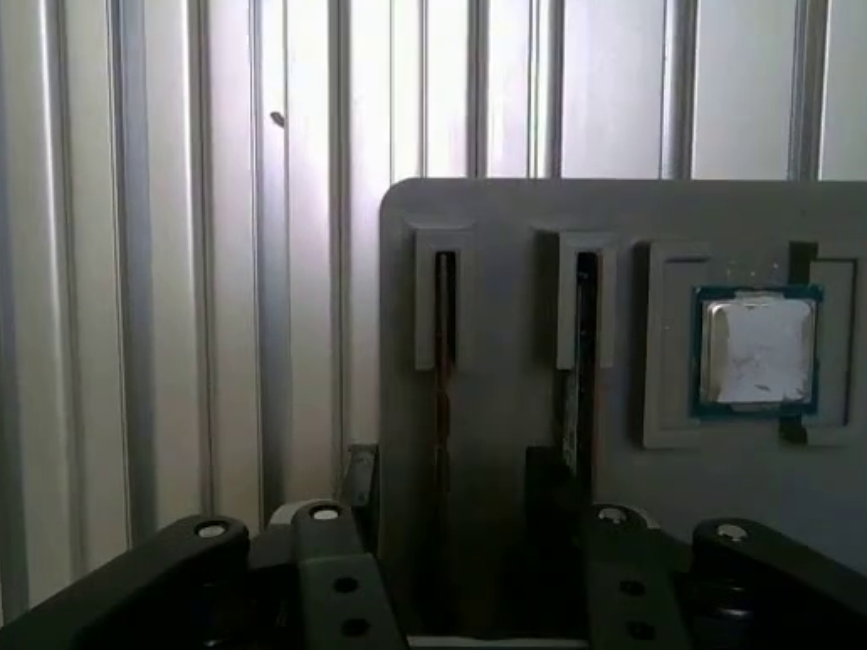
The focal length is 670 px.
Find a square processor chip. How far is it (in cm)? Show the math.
Position in the image: (753, 360)
Edge pixels: (757, 289), (757, 415)
Apparent size = 415 − 289 = 126 px
Real size ≈ 3.7 cm
Depth = focal length × real size / apparent size = 670 × 3.7 / 126 = 19.7 cm
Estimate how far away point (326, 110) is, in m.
0.190
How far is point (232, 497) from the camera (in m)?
0.199
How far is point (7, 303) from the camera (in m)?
0.192
